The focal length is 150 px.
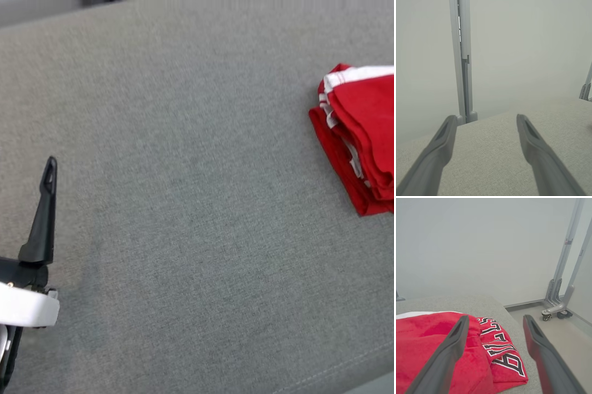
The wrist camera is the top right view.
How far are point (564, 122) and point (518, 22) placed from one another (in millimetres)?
509

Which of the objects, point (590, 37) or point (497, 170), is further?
point (590, 37)

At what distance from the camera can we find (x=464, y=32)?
1.945 feet

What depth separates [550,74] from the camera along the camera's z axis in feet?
3.110

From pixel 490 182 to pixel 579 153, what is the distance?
187mm

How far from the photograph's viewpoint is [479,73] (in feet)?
2.252

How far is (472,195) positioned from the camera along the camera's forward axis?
20.7 centimetres

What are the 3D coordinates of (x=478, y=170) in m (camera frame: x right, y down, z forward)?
(-0.026, 0.125, 0.249)

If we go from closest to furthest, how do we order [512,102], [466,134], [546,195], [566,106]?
[546,195], [466,134], [566,106], [512,102]

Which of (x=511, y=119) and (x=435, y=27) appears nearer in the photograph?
(x=511, y=119)

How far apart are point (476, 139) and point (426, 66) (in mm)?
366

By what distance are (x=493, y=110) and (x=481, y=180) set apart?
582 mm

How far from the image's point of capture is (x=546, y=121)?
414 millimetres

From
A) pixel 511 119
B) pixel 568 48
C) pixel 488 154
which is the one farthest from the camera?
pixel 568 48

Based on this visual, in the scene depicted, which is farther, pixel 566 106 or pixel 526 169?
pixel 566 106

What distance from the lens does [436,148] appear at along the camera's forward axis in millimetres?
70

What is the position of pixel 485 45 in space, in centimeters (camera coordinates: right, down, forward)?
(-3.4, -22.7, 65.5)

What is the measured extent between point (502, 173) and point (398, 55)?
1.611ft

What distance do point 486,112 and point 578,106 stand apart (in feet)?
1.409

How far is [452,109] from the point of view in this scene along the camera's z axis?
26.25 inches

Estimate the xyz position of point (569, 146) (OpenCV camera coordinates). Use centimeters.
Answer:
(15.9, 10.2, 31.0)

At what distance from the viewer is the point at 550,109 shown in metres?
0.490

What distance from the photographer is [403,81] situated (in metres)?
0.520
